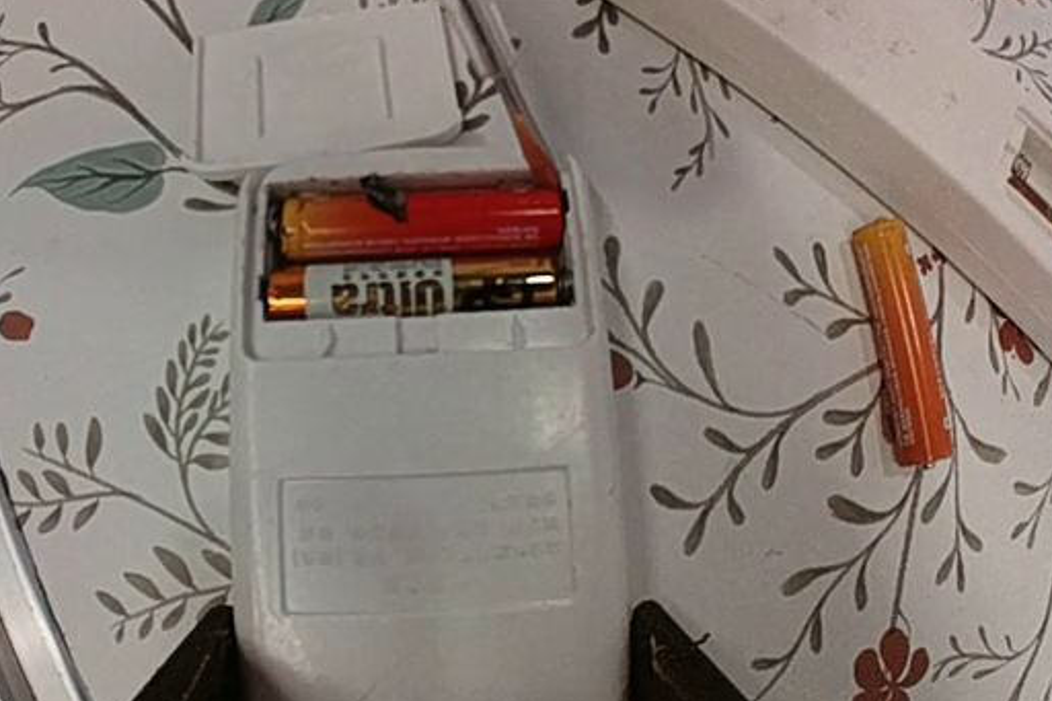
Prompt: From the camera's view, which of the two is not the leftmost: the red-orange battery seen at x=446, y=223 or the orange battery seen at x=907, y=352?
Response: the orange battery

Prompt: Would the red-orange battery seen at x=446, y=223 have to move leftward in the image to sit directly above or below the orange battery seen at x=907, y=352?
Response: no

